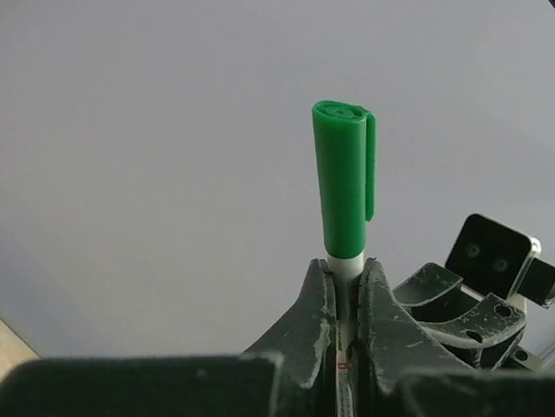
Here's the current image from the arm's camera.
By my estimate, the surface at x=541, y=5 is 0.703 m from the camera.
The distance from the camera to the surface at x=83, y=307 is 0.810 m.
In this image, the depth of the surface at x=522, y=202 is roughly 0.737 m.
Seen from the camera, the surface at x=190, y=236 lies at a depth of 0.786 m.
Going straight from the surface at x=522, y=202 to the surface at x=123, y=102 covers 0.652 m.
In this image, the depth of the surface at x=292, y=288 is roughly 0.782 m.
